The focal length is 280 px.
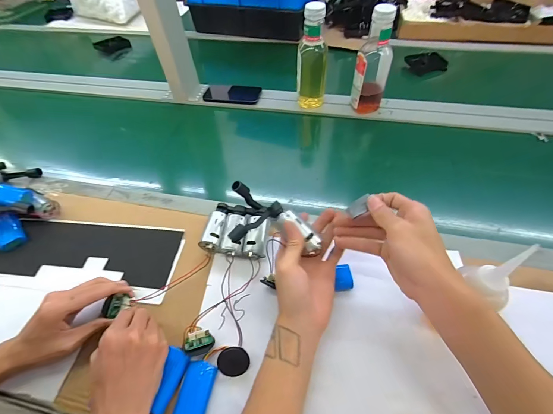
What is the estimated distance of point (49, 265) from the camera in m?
0.449

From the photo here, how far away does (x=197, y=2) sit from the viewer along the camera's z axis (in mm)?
907

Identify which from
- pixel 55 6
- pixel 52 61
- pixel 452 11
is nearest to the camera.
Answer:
pixel 452 11

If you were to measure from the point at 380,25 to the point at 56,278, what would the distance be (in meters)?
0.713

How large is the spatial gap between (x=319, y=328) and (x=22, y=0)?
1.671 meters

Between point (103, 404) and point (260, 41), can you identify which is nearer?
point (103, 404)

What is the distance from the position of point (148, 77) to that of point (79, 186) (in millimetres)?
572

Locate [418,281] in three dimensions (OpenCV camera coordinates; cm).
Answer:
(14.2, 7.4, 28.1)

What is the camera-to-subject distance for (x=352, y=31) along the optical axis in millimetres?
914

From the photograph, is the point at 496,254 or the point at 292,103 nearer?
the point at 496,254

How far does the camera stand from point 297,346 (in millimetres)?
307

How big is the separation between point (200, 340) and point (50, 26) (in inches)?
55.47

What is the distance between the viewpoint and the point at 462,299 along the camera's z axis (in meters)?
0.256

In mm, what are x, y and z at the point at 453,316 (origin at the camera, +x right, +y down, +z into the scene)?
(167, 104, 267)

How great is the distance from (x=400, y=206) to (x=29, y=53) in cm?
185.8

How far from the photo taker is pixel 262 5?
0.853 m

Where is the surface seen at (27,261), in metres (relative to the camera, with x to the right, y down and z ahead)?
(-0.398, 0.088, 0.451)

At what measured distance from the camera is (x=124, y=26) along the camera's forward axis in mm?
1061

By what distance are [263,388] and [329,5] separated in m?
1.108

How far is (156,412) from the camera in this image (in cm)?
31.4

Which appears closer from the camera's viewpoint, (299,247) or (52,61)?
(299,247)

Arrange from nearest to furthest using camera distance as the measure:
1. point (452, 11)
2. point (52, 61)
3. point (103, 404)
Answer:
point (103, 404) < point (452, 11) < point (52, 61)

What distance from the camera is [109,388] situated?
284mm
